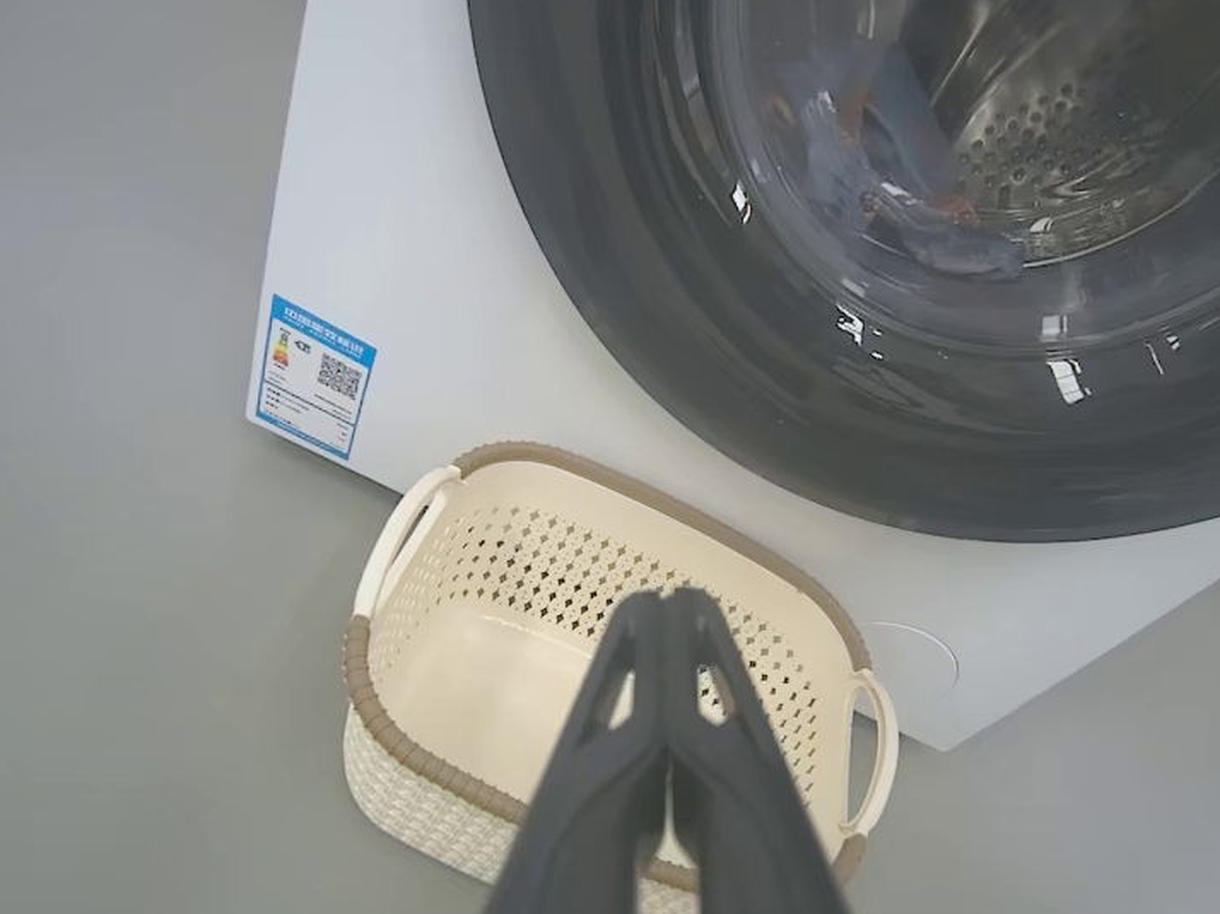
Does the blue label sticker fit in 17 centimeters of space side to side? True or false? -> true
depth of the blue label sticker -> roughly 53.1 centimeters
